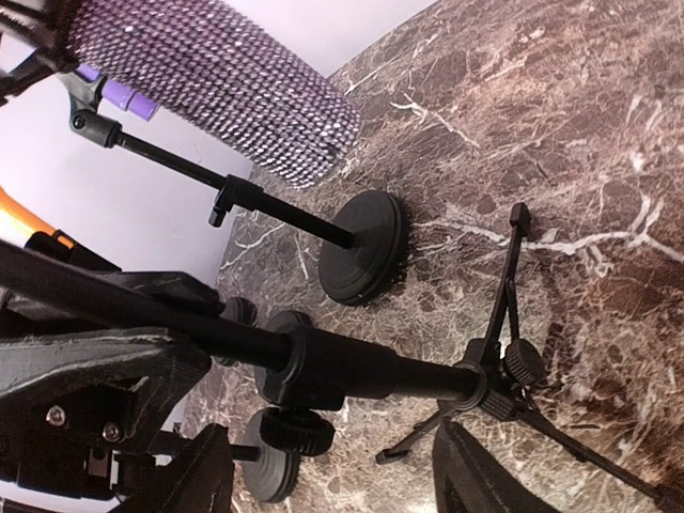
Which way in the image should the round black knob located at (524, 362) be dragged so it ends up nearer the microphone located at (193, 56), left or right?
left
If the round black knob is nudged a bit to the right in the camera view, does the horizontal gap between it and the microphone shrink?
no
To make the round black knob as far from the camera as the microphone, which way would the round black knob need to move, away from the camera or toward the camera?
toward the camera
If the round black knob were put where the microphone is and the microphone where the round black knob is, would the microphone be moving away from the camera?
yes
Sorting the microphone and the round black knob by pixel row counted from the top, smallest first, which ends up first in the list: the microphone or the round black knob?
the microphone
